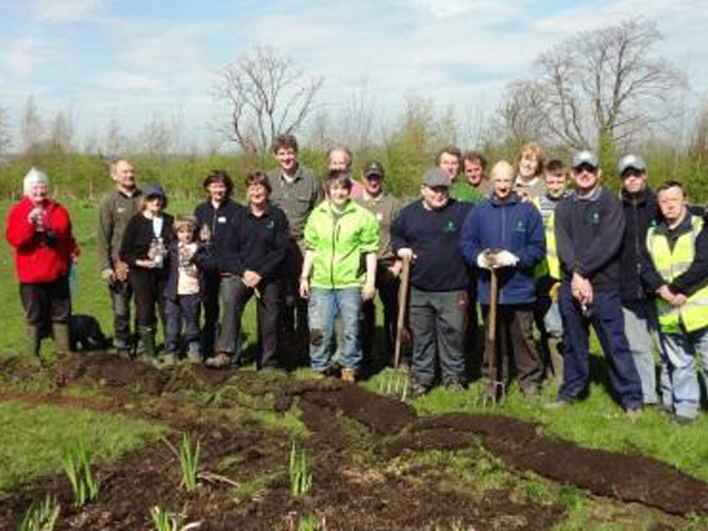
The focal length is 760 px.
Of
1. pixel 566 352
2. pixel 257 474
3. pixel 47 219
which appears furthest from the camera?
pixel 47 219

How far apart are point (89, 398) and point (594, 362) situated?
5.29m

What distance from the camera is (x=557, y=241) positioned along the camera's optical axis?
263 inches

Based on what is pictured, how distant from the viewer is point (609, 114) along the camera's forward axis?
5738 centimetres

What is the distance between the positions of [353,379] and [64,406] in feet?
9.15

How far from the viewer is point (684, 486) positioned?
491 cm

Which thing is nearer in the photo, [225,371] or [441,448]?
[441,448]

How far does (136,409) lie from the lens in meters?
6.99

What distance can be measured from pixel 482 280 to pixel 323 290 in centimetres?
165

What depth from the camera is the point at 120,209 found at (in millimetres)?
8772

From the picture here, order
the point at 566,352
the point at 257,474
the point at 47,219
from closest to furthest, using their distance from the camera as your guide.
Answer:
1. the point at 257,474
2. the point at 566,352
3. the point at 47,219

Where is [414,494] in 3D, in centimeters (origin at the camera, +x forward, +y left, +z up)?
(499, -40, -151)

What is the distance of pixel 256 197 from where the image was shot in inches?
310

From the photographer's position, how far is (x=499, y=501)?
16.1ft

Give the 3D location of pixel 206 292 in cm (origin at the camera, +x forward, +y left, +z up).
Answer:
(844, 163, -29)

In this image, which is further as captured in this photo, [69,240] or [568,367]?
[69,240]

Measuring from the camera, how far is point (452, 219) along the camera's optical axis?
24.1 ft

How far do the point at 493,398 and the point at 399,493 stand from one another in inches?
91.6

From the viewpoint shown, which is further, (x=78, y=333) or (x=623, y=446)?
(x=78, y=333)

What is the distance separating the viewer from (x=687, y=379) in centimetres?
640

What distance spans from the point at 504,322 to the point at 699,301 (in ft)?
6.10

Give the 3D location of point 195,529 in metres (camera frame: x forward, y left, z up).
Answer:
(4.52, 0.94, -1.56)

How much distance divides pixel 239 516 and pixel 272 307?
3.54 metres
